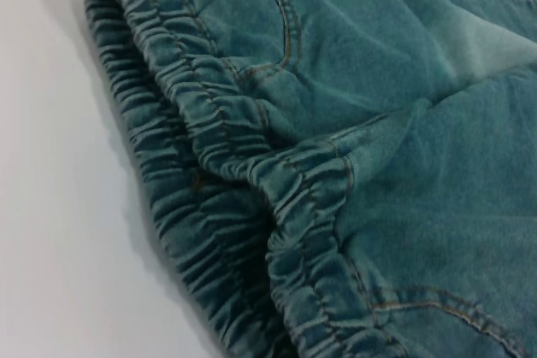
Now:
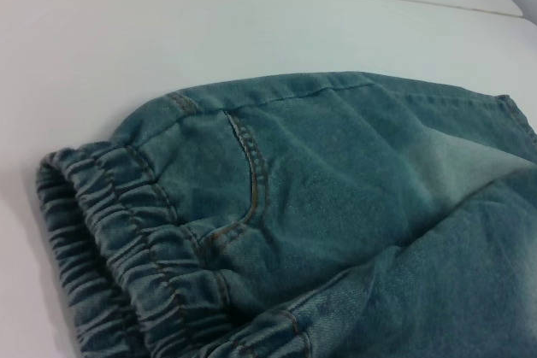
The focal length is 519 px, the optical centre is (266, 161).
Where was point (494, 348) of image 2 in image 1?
[509, 205]
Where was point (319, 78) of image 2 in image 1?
out of view
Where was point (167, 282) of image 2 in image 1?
[211, 99]
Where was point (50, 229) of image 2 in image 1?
[100, 45]
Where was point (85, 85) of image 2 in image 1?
out of view
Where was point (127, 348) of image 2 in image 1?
[176, 152]
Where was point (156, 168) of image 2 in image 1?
[196, 5]
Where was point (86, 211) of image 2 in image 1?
[135, 28]
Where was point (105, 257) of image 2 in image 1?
[154, 72]
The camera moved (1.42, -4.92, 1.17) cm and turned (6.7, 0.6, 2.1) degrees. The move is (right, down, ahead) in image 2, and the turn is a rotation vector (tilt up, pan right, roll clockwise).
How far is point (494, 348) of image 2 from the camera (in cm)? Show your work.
Same point in image 1: (509, 205)
Lens distortion: small
Corrected for the turn = (509, 205) rotated by (-6.7, -0.6, -2.1) degrees = (509, 258)
Disparity in y = 258 - 348 = -90 px
Pixels from centre = 258 - 161 = 97 px
Depth = (focal length * move down - pixels from centre * move ahead) / disparity = (519 * (-4.92) - 97 * 1.17) / (-90) = (-2553.48 - 113.49) / (-90) = -2666.97 / (-90) = 29.6 cm
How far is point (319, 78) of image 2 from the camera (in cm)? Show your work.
Same point in image 1: out of view, so can't triangulate
Estimated depth: about 39.1 cm
